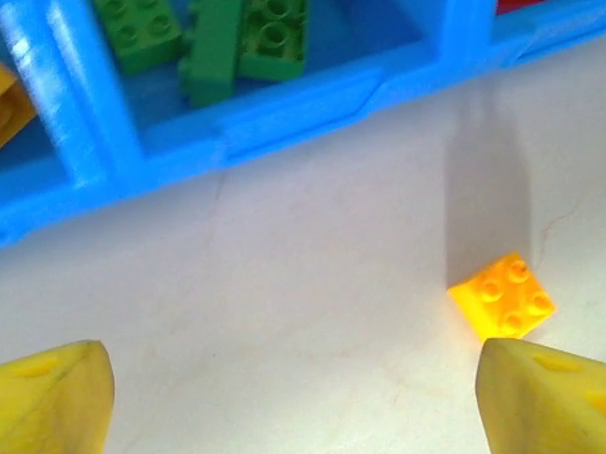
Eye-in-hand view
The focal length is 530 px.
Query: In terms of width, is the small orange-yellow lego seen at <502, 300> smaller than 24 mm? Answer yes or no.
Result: no
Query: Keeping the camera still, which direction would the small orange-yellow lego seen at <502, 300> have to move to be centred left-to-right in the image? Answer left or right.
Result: left
